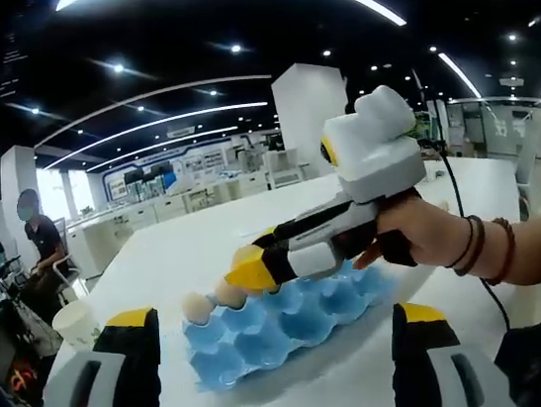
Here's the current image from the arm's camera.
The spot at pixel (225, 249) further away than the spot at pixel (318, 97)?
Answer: no
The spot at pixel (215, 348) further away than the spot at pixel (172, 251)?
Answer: no
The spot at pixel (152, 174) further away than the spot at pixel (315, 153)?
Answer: yes
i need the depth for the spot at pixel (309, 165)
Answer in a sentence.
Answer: The distance from the camera to the spot at pixel (309, 165) is 3.57 meters.
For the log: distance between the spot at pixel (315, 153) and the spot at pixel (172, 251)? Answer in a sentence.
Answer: The distance from the spot at pixel (315, 153) to the spot at pixel (172, 251) is 3.31 meters.
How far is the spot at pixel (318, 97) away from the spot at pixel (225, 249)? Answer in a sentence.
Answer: As the crow flies, the spot at pixel (318, 97) to the spot at pixel (225, 249) is 3.69 meters.
